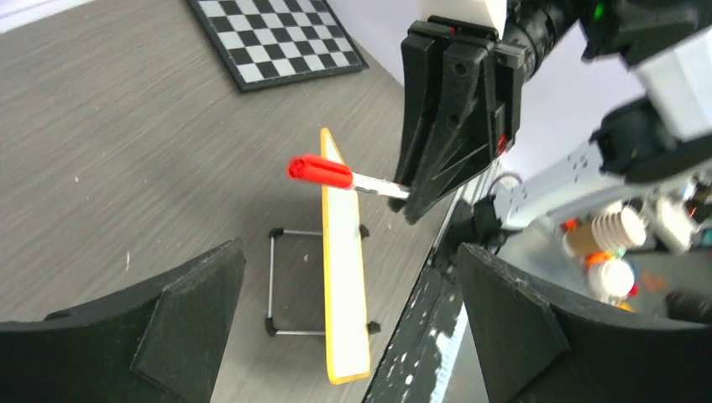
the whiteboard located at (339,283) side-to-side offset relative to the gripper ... 1.6 centimeters left
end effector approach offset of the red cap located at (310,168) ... 5.0 centimeters
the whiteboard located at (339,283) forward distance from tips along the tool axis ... 11.6 centimeters
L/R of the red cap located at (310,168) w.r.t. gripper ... left
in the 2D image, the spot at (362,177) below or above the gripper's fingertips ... above
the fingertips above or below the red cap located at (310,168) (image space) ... below
